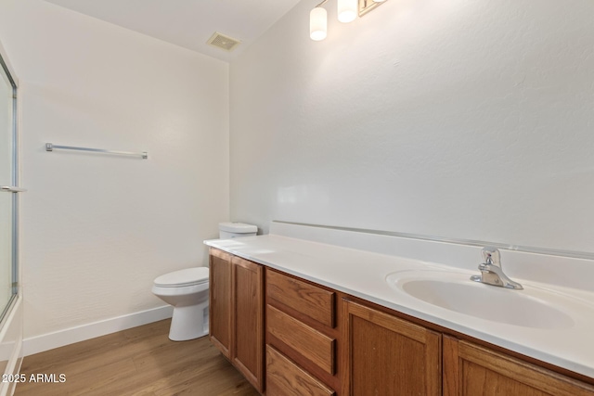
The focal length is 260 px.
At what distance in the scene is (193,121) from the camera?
8.26ft

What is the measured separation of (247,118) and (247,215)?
930 mm

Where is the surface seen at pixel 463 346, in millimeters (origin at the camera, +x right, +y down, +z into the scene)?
(390, 348, 598)

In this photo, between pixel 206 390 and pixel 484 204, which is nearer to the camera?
pixel 484 204

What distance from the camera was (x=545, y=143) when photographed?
887 mm

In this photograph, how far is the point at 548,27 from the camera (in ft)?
2.91

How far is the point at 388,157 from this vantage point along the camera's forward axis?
1335mm

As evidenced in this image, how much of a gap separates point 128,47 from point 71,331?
231 centimetres

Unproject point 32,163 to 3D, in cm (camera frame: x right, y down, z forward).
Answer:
(-185, -24, 179)

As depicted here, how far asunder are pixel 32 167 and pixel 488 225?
2.74 meters

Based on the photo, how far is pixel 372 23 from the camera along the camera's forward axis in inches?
55.2

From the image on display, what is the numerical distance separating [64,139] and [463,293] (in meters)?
2.64

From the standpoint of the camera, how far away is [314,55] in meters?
1.75

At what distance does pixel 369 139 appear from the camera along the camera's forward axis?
142 cm

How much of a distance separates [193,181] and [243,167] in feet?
1.69

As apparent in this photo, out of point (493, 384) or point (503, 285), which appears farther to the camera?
point (503, 285)

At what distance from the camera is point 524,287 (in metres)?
0.85

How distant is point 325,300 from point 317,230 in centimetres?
76

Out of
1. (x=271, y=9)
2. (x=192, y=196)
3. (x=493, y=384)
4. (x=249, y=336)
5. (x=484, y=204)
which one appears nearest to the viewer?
(x=493, y=384)

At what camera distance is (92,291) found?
6.60 feet

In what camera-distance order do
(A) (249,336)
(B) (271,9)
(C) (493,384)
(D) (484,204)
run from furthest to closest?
(B) (271,9) > (A) (249,336) > (D) (484,204) > (C) (493,384)

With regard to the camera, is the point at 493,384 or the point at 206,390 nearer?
the point at 493,384

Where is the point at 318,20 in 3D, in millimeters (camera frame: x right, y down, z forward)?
(128, -1042, 1502)
